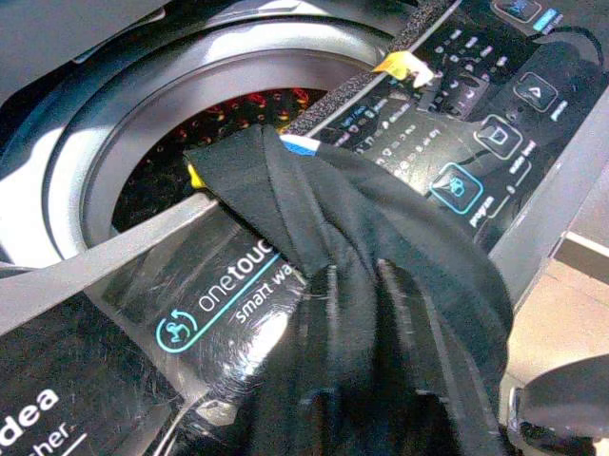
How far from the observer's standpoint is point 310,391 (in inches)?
2.47

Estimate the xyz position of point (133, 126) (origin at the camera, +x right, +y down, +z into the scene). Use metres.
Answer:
(-0.191, -0.109, 0.415)

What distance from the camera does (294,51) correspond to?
44.4cm

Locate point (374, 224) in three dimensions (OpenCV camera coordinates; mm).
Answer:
(18, -1, 109)

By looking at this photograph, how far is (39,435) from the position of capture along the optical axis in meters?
0.078

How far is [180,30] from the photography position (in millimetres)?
403

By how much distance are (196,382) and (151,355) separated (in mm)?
13

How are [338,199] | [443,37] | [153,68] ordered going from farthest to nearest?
[153,68]
[443,37]
[338,199]

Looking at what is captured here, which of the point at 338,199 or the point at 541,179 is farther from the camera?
the point at 541,179

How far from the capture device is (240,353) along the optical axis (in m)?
0.096

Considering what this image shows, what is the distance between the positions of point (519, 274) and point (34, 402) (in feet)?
0.507

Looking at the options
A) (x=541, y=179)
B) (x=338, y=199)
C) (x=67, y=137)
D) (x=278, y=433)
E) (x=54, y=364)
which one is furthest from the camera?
(x=67, y=137)

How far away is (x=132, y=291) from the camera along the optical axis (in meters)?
0.100

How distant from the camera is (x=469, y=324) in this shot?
0.354 feet

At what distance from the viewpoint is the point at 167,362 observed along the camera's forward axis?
0.093 metres

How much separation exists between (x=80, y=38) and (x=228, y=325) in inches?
13.13

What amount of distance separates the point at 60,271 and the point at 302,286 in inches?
2.55

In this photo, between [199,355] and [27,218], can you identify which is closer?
[199,355]

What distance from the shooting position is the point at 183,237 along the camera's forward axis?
10.9 centimetres

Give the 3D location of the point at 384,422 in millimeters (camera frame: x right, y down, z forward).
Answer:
(14, 36, 71)

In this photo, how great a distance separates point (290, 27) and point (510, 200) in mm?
366

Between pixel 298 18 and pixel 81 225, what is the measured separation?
309 mm

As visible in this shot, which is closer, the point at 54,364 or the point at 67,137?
the point at 54,364
